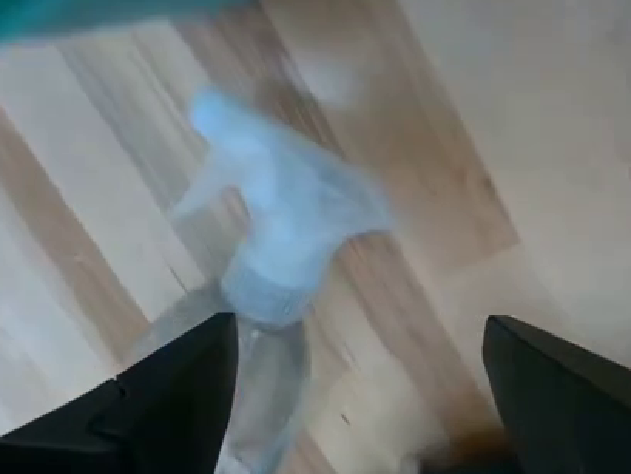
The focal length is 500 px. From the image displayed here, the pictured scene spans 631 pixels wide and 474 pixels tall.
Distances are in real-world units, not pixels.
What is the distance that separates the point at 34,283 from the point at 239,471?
159 mm

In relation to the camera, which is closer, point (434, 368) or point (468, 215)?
point (468, 215)

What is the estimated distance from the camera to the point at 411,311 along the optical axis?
0.217 meters

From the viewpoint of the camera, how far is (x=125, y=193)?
236 mm

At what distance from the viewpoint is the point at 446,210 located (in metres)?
0.200

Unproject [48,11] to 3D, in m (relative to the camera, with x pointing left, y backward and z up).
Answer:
(0.047, -0.089, 0.040)

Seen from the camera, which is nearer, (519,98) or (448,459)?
(519,98)

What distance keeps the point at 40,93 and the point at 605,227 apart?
0.247 meters

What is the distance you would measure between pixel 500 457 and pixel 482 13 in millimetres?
183

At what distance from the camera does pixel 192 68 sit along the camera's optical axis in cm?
20.9

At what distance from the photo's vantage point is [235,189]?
0.220 meters

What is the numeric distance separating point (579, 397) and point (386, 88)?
144 millimetres

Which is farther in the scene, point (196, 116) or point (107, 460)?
point (196, 116)

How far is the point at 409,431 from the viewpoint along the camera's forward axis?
237 millimetres

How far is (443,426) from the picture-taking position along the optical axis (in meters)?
0.231

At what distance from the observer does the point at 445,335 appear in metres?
0.217

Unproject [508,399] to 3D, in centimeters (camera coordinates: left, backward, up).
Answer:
(-3.7, -9.4, -3.1)
